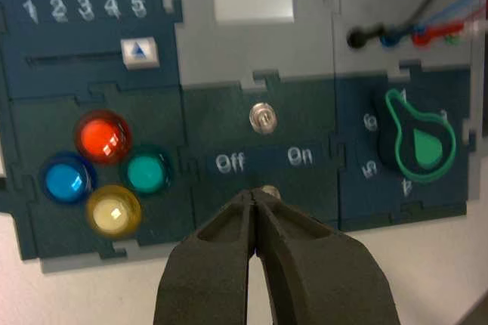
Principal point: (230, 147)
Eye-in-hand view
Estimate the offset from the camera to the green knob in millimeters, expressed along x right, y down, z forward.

(122, -1, 206)

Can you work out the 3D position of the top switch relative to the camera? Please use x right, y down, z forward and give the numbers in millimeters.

(21, -19, 211)

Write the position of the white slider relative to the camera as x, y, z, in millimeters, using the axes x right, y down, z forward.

(-51, -53, 182)

